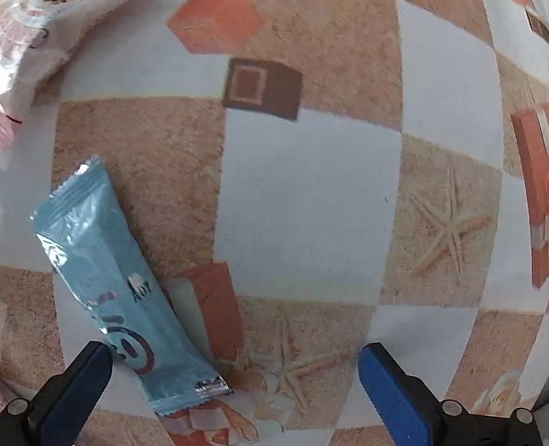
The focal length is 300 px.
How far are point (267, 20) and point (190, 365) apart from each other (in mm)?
132

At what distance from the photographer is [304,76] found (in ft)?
0.324

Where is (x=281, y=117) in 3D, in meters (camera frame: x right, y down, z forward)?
(0.003, -0.037, 0.099)

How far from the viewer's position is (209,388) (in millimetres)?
99

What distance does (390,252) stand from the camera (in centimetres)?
11.1

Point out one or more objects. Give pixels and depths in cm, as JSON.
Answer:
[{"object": "blue packet", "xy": [121, 291], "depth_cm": 8.8}]

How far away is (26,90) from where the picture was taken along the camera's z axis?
0.073 m

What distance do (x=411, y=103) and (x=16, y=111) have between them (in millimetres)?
153

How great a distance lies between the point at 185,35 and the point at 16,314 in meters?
0.137

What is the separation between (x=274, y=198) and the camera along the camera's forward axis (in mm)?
101

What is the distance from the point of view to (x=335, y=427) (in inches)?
4.71

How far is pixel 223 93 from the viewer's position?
0.312ft

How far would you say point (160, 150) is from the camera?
0.305 ft

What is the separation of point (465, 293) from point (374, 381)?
68 millimetres

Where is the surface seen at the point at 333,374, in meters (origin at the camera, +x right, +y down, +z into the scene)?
(0.027, 0.064, 0.114)
